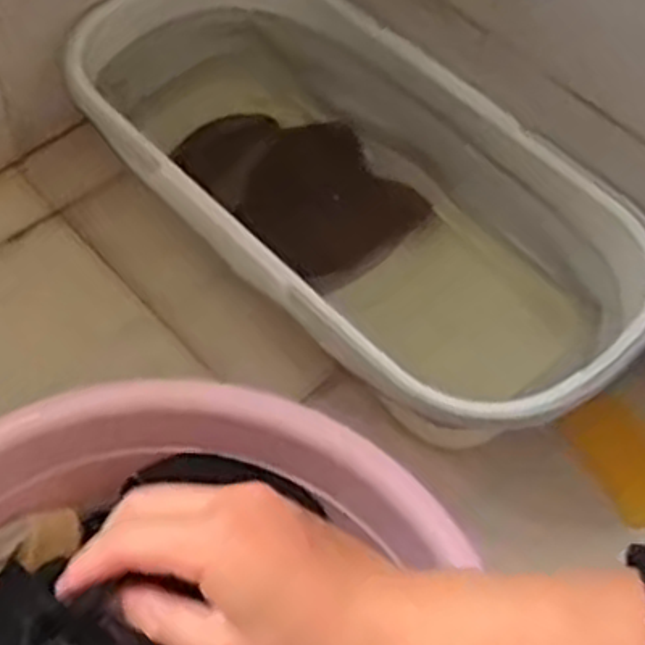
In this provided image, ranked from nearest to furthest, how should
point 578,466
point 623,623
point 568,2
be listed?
1. point 623,623
2. point 568,2
3. point 578,466

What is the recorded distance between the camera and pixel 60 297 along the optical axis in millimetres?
955

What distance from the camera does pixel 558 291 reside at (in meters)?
0.885

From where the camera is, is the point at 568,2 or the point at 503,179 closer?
the point at 568,2

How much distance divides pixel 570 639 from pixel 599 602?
0.060 feet

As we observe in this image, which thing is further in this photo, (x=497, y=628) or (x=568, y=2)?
(x=568, y=2)

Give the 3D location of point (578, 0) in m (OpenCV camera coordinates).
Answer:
(0.180, -0.230, 0.775)

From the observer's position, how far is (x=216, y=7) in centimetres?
98.7

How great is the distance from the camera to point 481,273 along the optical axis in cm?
93.7

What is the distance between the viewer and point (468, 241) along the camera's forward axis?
3.104 feet

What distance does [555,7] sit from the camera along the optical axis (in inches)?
31.27

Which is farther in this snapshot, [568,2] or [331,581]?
[568,2]

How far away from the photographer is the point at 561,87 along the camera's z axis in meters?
0.835

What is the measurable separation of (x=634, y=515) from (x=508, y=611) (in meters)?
0.517

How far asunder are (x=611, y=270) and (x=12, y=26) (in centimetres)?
55.0

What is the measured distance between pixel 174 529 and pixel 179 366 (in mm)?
513

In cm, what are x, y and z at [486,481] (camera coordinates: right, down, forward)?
(12.9, 12.7, 87.6)

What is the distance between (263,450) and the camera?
2.279 ft

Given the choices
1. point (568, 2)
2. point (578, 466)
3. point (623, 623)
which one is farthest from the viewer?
point (578, 466)

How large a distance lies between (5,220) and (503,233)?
0.460 m

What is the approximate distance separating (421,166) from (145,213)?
0.848 feet

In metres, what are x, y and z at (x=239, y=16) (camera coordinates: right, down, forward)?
(-0.079, -0.288, 0.987)

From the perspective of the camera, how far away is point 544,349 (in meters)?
0.870
